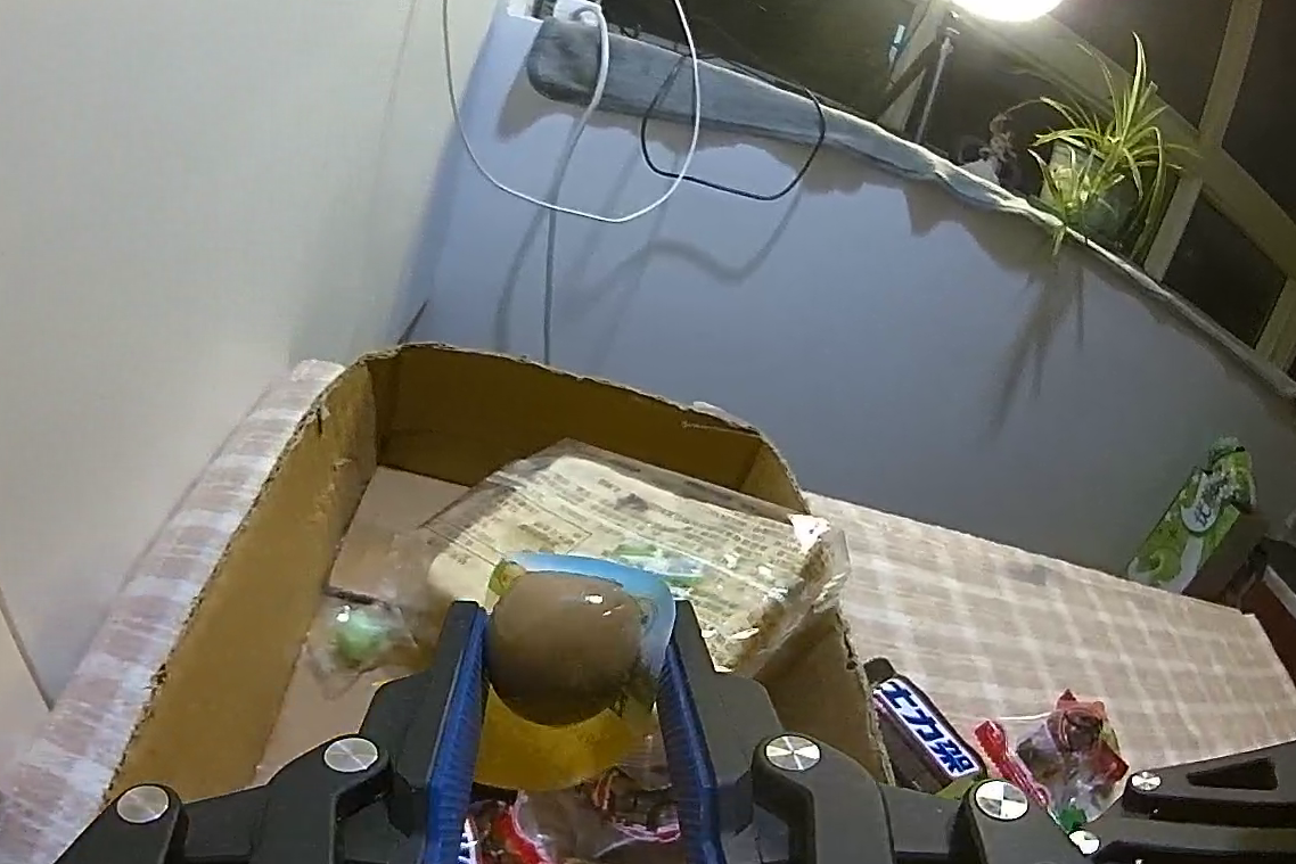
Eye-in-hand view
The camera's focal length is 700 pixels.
**If the photo were a map with north at the top, would the potted spider plant be south of the round brown snack?
A. no B. yes**
A

**If this image were mirrored left-to-right, would the potted spider plant then be to the right or left of the round brown snack?
A. left B. right**
A

**If a reach ended at the potted spider plant instead of the round brown snack, which way must the arm go to fix it, left or right?
A. left B. right**
A

**Suppose someone stood far beyond both objects, looking straight back toward the camera. Which would be nearer to them, the round brown snack or the potted spider plant?
A. the round brown snack B. the potted spider plant**
B

**Which of the potted spider plant or the round brown snack could the wrist camera touch with a shorter straight move?
A. the potted spider plant B. the round brown snack**
B

